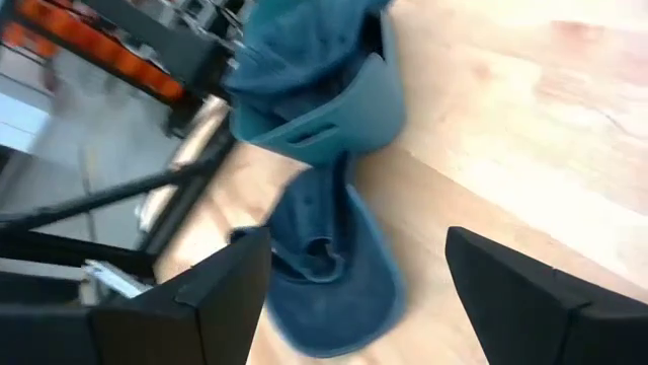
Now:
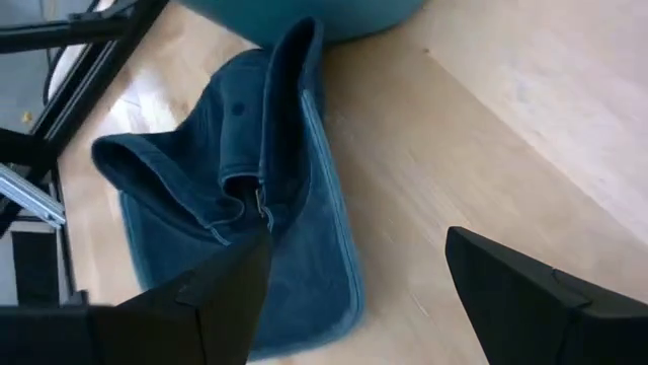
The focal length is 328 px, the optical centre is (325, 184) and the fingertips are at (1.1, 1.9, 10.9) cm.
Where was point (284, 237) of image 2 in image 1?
[348, 272]
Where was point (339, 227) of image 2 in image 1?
[386, 257]
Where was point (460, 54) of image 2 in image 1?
[427, 152]
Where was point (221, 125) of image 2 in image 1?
[295, 213]
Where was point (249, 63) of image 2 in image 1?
[310, 175]
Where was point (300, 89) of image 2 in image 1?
[345, 184]
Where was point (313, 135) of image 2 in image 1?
[358, 205]
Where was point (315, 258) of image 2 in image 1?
[373, 277]
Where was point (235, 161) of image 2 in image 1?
[311, 231]
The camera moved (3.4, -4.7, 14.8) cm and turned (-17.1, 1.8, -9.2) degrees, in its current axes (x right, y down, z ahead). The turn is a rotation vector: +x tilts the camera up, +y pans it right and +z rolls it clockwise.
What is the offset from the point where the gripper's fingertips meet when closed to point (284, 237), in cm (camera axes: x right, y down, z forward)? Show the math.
Same point in image 1: (348, 272)
Lens distortion: small
Corrected for the turn = (348, 272) rotated by (17.1, -1.8, 9.2) degrees = (331, 174)
Shift in y = 174 - 237 = -63 px
Pixels from centre = 174 - 184 = -10 px
Depth = (focal length * move down - pixels from centre * move ahead) / shift = (328 * (-4.7) - (-10) * 14.8) / (-63) = (-1541.6 - (-148)) / (-63) = -1393.6 / (-63) = 22.1 cm
Right of the camera = (x - centre x) * depth / focal length = (284 - 325) * 22.1 / 328 = -2.8 cm
Down from the camera = (y - centre y) * depth / focal length = (237 - 184) * 22.1 / 328 = 3.6 cm
Offset = (right, down, depth) - fingertips = (-2.8, 3.6, 22.1) - (1.1, 1.9, 10.9) = (-3.9, 1.7, 11.2) cm
Between the fingers? no
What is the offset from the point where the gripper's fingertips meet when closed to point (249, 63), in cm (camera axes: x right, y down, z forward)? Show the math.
Same point in image 1: (310, 175)
Lens distortion: small
Corrected for the turn = (310, 175) rotated by (17.1, -1.8, 9.2) degrees = (308, 70)
Shift in x = 308 - 249 = 59 px
Pixels from centre = 308 - 325 = -17 px
Depth = (focal length * move right - pixels from centre * move ahead) / shift = (328 * 3.4 - (-17) * 14.8) / 59 = (1115.2 - (-251.6)) / 59 = 1366.8 / 59 = 23.2 cm
Right of the camera = (x - centre x) * depth / focal length = (249 - 325) * 23.2 / 328 = -5.4 cm
Down from the camera = (y - centre y) * depth / focal length = (63 - 184) * 23.2 / 328 = -8.6 cm
Offset = (right, down, depth) - fingertips = (-5.4, -8.6, 23.2) - (1.1, 1.9, 10.9) = (-6.5, -10.5, 12.3) cm
Between the fingers? no
